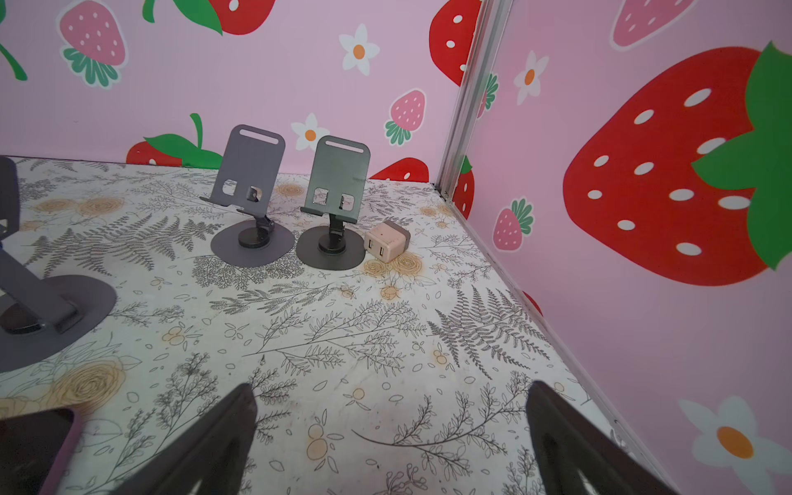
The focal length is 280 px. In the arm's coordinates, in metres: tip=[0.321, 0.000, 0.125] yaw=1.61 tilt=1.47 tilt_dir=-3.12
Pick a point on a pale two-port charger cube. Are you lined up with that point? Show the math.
Pale two-port charger cube: pixel (386, 241)
Going straight down, the gripper lands: below the image
Offset right in the image: about 0.013 m
Offset up in the image: about 0.221 m
Image right, in the arm's axes = (cos(yaw), sin(yaw)) = (cos(1.61), sin(1.61)) = (-0.039, 0.999)
Image up, in the arm's axes = (-sin(yaw), cos(yaw)) = (-0.999, -0.039)
Move = offset right * image right + offset up * image up = 0.013 * (-0.039, 0.999) + 0.221 * (-0.999, -0.039) = (-0.221, 0.004) m
New position = tip + move = (0.321, 0.000) + (-0.221, 0.004) = (0.100, 0.004) m
Distance to move = sqrt((-0.221)^2 + 0.004^2) = 0.221 m
Lined up (within 0.02 m)? 0.221 >= 0.02, so no
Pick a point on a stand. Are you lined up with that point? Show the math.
Stand: pixel (254, 241)
Going straight down, the gripper lands: below the image
Offset right in the image: about -0.136 m
Offset up in the image: about 0.213 m
Image right, in the arm's axes = (cos(yaw), sin(yaw)) = (cos(1.61), sin(1.61)) = (-0.039, 0.999)
Image up, in the arm's axes = (-sin(yaw), cos(yaw)) = (-0.999, -0.039)
Move = offset right * image right + offset up * image up = -0.136 * (-0.039, 0.999) + 0.213 * (-0.999, -0.039) = (-0.207, -0.144) m
New position = tip + move = (0.321, 0.000) + (-0.207, -0.144) = (0.114, -0.144) m
Distance to move = sqrt((-0.207)^2 + (-0.144)^2) = 0.252 m
Lined up (within 0.02 m)? 0.252 >= 0.02, so no
